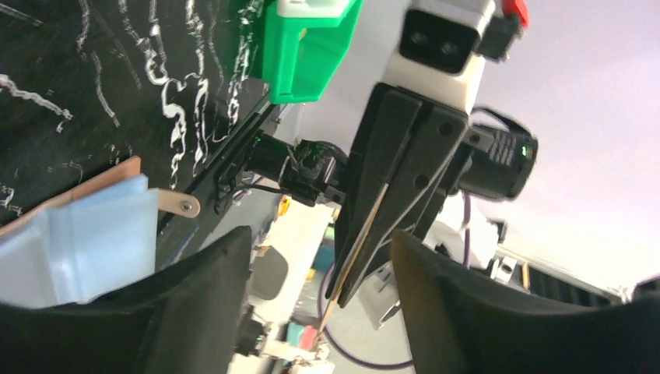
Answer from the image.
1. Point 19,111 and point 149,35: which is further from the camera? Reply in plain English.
The more distant is point 149,35.
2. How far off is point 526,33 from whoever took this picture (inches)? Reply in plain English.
Around 20.9 in.
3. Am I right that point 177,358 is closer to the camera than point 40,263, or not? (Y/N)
Y.
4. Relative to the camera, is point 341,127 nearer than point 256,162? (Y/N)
N.
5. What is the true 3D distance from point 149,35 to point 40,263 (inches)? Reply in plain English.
Somewhere around 6.0 in.
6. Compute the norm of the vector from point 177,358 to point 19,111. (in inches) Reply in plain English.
My estimate is 5.9 in.
